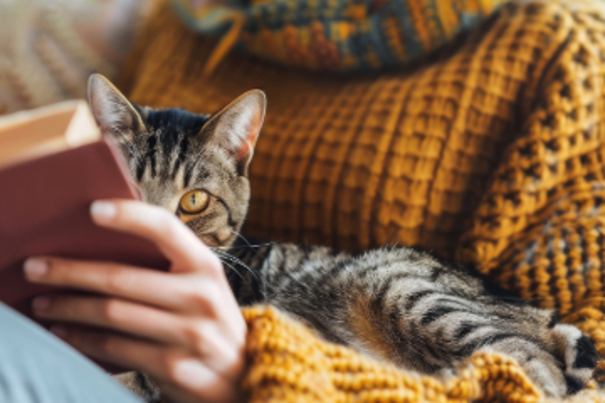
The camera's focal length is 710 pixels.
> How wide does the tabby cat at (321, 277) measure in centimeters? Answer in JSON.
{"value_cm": 14.8}
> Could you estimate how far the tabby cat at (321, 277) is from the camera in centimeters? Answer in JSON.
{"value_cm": 46.8}
